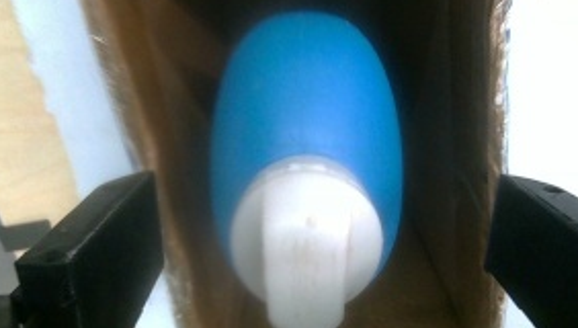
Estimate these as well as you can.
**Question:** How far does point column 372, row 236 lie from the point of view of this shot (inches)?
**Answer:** Around 3.6 in.

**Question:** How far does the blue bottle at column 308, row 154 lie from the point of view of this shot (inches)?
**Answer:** Around 4.1 in.

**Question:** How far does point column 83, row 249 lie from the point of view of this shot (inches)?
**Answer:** Around 2.7 in.

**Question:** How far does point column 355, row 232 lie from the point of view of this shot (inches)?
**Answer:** Around 3.5 in.

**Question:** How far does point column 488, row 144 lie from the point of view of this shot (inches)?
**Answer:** Around 4.7 in.

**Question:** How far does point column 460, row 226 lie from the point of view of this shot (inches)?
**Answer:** Around 6.0 in.

